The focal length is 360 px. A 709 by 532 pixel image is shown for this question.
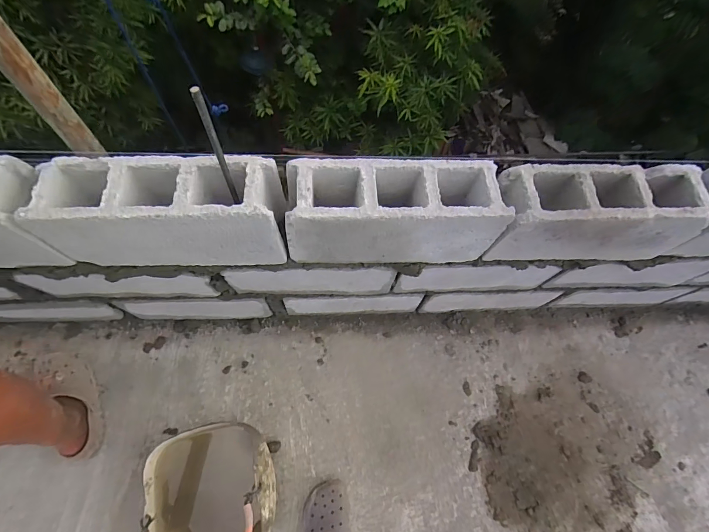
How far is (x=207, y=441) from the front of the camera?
4.617ft

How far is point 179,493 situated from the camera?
118.7 centimetres

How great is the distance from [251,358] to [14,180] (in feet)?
2.283

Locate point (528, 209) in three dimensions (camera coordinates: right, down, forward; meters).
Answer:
(0.307, -0.100, 0.633)

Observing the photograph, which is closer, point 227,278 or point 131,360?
point 227,278

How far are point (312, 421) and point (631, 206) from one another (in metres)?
0.915

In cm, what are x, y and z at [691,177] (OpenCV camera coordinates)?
(62.1, -16.4, 66.1)

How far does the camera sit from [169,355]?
1062mm

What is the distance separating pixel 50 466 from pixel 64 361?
0.266 meters

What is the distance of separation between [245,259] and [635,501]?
122.5 centimetres

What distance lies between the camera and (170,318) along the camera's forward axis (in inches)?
42.84

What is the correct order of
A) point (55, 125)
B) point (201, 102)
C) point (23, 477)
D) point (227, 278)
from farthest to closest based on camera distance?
point (23, 477), point (227, 278), point (55, 125), point (201, 102)

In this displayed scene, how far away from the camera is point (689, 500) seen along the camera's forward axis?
0.997 m

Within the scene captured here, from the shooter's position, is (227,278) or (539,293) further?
(539,293)

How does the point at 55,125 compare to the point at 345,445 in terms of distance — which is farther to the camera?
the point at 345,445

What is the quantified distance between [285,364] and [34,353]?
2.315 feet

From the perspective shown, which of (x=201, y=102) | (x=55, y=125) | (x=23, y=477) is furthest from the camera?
(x=23, y=477)

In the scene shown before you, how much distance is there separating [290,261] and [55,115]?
1.533 ft

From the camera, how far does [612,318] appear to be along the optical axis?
116.5 cm

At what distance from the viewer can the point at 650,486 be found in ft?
3.296

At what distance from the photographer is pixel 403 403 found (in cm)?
107.0

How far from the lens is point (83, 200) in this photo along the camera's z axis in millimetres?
586

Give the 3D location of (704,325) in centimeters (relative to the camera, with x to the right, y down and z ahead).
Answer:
(111.9, 19.0, 114.7)
